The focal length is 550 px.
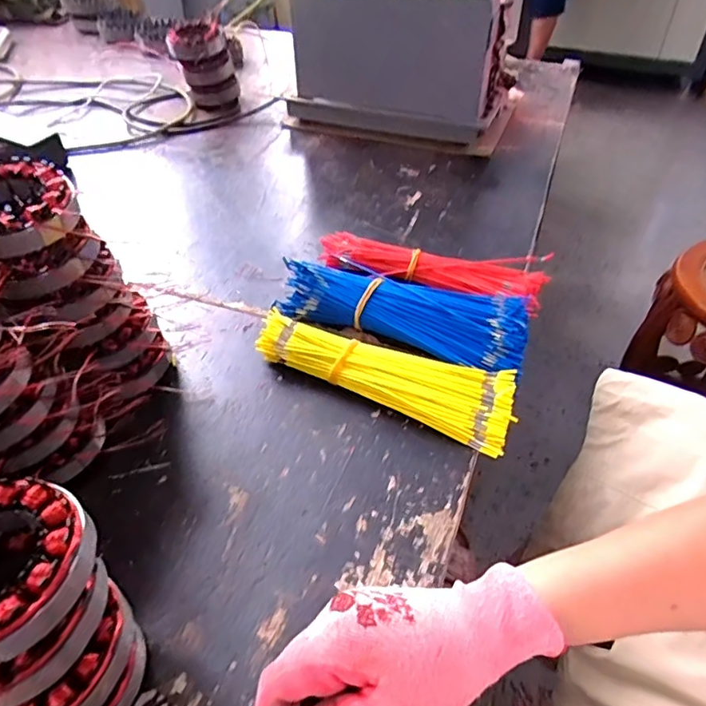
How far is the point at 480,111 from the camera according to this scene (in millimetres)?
817

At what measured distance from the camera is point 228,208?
73.5 cm

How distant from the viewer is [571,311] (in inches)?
54.02

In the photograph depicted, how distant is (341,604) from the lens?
27.3 cm

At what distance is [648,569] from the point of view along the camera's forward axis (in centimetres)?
28.0

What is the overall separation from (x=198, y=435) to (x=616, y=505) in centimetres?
37.0

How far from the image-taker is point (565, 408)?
1.155m

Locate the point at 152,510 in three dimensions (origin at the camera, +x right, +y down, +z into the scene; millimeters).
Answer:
(-151, 120, 423)

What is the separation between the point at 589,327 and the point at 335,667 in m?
1.282

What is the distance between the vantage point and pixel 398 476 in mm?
428

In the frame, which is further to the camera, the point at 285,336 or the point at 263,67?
the point at 263,67

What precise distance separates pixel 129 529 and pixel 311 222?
43.0cm

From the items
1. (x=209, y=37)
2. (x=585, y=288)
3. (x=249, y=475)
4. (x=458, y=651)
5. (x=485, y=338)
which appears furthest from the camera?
(x=585, y=288)

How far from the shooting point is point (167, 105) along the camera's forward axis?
3.221 feet

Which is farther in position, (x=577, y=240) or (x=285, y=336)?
(x=577, y=240)

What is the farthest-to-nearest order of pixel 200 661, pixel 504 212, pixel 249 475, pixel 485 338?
pixel 504 212 → pixel 485 338 → pixel 249 475 → pixel 200 661

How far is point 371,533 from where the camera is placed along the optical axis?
39.7cm

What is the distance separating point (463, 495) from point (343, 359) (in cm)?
15.8

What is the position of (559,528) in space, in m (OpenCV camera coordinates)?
(0.201, 0.171, 0.521)

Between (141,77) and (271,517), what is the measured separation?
953 mm

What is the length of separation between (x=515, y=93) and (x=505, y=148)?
222 millimetres

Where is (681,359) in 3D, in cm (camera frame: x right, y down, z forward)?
(69.7, 1.5, 112.6)

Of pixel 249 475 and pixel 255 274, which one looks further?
pixel 255 274
